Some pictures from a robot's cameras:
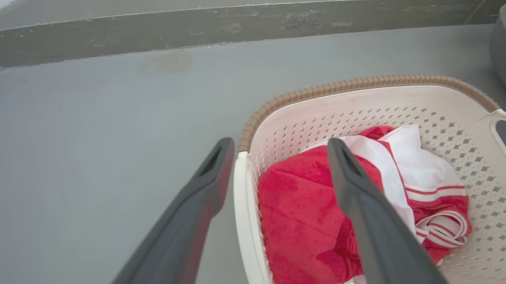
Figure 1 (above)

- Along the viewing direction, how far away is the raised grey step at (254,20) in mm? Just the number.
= 429
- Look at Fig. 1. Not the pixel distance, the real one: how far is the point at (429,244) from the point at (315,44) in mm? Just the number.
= 393
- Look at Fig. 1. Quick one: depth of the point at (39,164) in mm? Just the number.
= 357
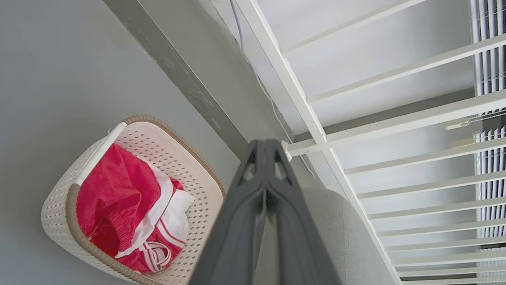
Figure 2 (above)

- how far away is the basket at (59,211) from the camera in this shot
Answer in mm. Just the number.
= 332
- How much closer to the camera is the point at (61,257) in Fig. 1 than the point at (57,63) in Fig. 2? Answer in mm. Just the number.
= 159
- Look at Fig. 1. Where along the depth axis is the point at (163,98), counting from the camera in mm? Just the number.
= 407
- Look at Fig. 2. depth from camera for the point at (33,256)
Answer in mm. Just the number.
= 374
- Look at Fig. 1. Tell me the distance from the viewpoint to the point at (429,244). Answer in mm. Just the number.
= 266
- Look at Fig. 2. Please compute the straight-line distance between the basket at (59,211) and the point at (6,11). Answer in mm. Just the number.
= 352
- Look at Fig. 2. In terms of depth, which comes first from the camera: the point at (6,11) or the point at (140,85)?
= point at (6,11)
